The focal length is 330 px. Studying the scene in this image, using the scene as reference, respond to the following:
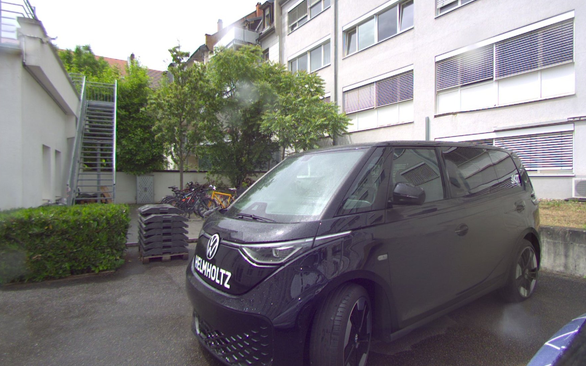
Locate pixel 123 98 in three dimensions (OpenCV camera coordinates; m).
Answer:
(-8.81, -4.22, 17.17)

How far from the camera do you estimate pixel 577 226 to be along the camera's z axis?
16.9ft

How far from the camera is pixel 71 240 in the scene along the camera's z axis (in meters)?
5.10

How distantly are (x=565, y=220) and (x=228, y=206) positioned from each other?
5755 millimetres

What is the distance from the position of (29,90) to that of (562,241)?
1018 cm

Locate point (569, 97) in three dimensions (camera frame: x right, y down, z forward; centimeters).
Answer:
(781, -233, 947)

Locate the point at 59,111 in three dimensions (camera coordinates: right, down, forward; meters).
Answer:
(-7.27, -2.14, 10.24)

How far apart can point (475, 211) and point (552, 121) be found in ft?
29.1

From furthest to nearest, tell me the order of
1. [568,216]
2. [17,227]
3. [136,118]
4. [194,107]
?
[136,118] > [194,107] > [568,216] > [17,227]

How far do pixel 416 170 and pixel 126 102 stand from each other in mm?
17197

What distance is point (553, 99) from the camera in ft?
32.1

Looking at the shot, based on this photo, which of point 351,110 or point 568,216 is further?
point 351,110

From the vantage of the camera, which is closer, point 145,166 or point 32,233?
point 32,233

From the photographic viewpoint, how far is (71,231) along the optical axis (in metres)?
5.07

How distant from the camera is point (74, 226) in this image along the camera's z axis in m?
5.10

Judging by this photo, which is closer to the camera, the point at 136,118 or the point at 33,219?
the point at 33,219

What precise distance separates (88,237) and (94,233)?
0.09 metres

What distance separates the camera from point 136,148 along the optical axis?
1682cm

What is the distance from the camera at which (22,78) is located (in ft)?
21.0

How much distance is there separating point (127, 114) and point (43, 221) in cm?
1588

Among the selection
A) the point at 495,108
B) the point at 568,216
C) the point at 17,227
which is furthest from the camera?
the point at 495,108

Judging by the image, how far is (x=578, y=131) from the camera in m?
9.32

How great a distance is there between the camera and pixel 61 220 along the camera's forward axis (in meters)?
5.10
